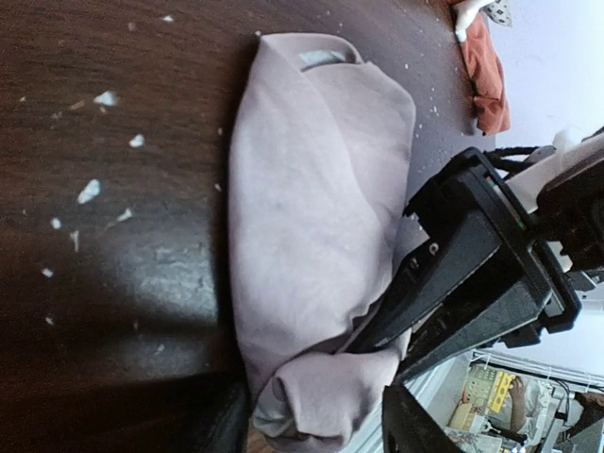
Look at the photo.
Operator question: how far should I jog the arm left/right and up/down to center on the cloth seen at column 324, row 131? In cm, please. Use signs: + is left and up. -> (-0.3, +7.6)
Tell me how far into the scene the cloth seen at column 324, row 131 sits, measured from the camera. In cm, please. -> 9.9
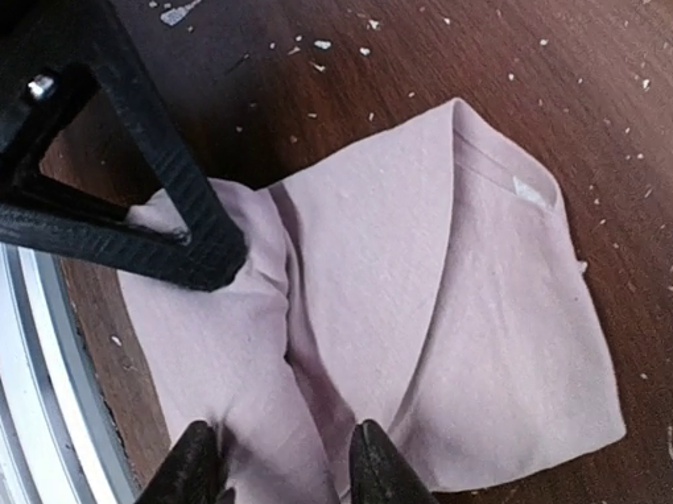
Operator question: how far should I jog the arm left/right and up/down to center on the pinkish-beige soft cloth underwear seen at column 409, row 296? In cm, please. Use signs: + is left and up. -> (-3.3, +1.9)
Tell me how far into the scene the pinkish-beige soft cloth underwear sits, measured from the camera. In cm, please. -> 11.2
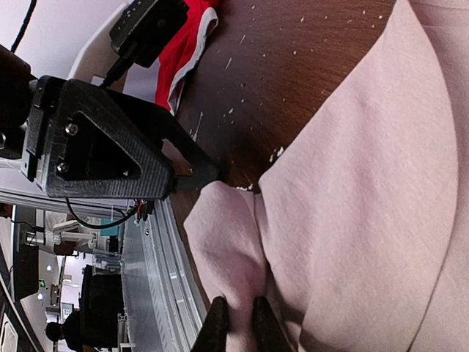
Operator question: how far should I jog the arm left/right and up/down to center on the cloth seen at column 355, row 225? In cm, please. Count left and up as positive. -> (-3.1, +4.9)
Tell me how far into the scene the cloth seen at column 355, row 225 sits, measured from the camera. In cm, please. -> 6.3
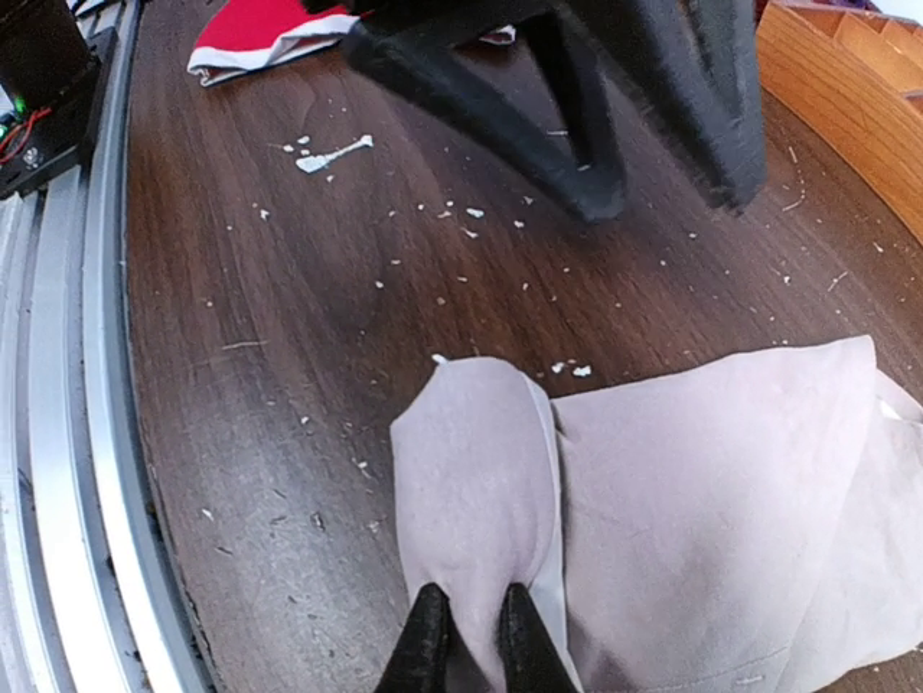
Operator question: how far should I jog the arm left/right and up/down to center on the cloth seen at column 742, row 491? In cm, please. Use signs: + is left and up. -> (-6.2, +1.5)
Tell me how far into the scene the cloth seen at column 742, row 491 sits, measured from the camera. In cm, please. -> 9.9
